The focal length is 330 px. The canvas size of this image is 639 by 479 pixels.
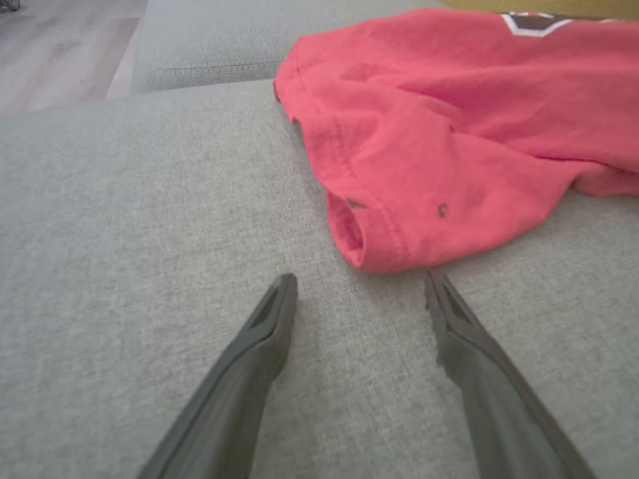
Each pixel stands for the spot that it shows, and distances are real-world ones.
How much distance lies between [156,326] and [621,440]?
0.138m

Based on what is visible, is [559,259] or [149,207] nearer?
[559,259]

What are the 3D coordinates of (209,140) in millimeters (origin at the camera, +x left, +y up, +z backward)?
(59, 54, -186)

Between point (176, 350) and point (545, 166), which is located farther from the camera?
point (545, 166)

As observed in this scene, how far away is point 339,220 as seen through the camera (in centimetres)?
12.1

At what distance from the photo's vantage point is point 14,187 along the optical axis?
16.4cm

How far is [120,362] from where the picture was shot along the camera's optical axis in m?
0.098

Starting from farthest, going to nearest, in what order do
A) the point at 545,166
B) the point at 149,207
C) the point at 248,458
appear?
the point at 149,207 → the point at 545,166 → the point at 248,458

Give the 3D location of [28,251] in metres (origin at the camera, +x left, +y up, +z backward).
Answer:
(0.110, -0.005, -0.132)

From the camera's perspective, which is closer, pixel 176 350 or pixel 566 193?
pixel 176 350

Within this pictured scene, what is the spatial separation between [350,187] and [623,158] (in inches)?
4.52

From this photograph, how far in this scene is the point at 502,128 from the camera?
141 millimetres

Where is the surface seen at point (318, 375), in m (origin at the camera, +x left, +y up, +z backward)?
(0.000, -0.039, -0.091)

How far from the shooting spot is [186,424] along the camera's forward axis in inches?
2.44

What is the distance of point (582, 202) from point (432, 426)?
4.85 inches

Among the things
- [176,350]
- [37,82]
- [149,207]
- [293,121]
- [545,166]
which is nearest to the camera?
[176,350]

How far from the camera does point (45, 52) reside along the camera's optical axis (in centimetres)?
149.0

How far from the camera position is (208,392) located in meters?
0.068

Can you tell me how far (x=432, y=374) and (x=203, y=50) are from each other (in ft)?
1.474

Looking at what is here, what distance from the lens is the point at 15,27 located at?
1.804 meters

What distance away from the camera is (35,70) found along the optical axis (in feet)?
4.402

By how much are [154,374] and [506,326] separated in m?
0.107

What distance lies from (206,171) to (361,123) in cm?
7.7
